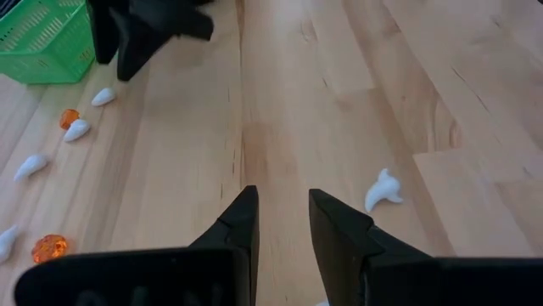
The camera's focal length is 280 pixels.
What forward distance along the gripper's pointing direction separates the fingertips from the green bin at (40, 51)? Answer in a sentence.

The forward offset of the green bin at (40, 51) from the gripper's fingertips along the gripper's axis is 21.9 centimeters.

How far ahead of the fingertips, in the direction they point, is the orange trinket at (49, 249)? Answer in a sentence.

Along the tool axis, the orange trinket at (49, 249) sits beyond the tool tip by 8.1 centimeters.

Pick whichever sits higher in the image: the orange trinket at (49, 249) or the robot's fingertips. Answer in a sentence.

In the image, the robot's fingertips appear higher than the orange trinket at (49, 249).

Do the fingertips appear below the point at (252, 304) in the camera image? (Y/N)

N.

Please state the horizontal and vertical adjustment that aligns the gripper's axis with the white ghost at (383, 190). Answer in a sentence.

In the gripper frame, pointing the fingers straight at the white ghost at (383, 190) calls for a shift of 7.1 centimeters to the right and 3.8 centimeters down.

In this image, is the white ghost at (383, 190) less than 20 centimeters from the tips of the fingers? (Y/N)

Y

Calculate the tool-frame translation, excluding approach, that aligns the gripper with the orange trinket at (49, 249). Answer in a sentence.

Aligning the claw with the orange trinket at (49, 249) in the gripper's frame takes 18.8 centimeters to the left and 8.9 centimeters down.

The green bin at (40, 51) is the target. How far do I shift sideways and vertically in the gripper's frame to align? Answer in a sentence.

To center the green bin at (40, 51) on the tool axis, the gripper moves 26.4 centimeters to the left and 6.1 centimeters up.

